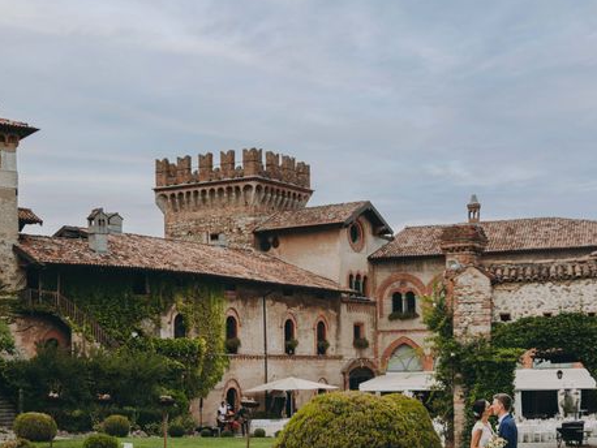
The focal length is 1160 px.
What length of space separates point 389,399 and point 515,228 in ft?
138

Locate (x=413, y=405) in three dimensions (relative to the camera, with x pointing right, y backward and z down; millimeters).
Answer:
(2408, -24142, 3798)

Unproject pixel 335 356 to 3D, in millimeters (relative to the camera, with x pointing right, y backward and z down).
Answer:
(1780, -55348, 6343)

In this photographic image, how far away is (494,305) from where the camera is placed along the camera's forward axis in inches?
1099

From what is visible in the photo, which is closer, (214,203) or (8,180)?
(8,180)

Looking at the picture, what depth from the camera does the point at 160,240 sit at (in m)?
49.5

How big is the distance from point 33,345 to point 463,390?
62.7ft

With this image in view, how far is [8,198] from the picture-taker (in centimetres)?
4202

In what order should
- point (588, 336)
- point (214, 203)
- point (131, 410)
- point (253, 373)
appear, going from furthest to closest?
point (214, 203) → point (253, 373) → point (131, 410) → point (588, 336)

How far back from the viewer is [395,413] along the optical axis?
16393 mm

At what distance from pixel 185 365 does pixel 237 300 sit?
17.1 ft

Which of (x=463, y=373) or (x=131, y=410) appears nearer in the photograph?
(x=463, y=373)

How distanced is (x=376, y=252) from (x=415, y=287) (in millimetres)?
2765

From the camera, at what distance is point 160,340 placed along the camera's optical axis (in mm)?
44236

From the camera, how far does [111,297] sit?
43091mm

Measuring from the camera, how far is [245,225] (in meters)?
61.3

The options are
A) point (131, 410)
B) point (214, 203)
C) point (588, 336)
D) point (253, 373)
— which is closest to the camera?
point (588, 336)

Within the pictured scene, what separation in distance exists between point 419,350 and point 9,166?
942 inches

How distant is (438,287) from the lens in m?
29.4

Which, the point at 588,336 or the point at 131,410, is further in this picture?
the point at 131,410

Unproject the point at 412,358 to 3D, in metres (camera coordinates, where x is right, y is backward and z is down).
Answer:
(5.71, -57.89, 6.75)

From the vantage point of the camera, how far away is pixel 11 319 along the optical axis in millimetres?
40677

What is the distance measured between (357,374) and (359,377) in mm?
253
